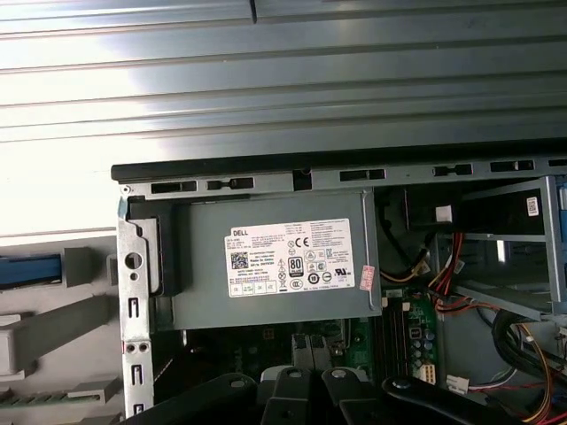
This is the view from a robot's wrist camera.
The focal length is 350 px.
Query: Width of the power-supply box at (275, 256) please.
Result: Close to 7.7 centimetres.
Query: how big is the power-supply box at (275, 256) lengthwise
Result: Approximately 12.2 centimetres.
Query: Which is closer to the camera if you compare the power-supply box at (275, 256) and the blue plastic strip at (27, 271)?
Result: the power-supply box
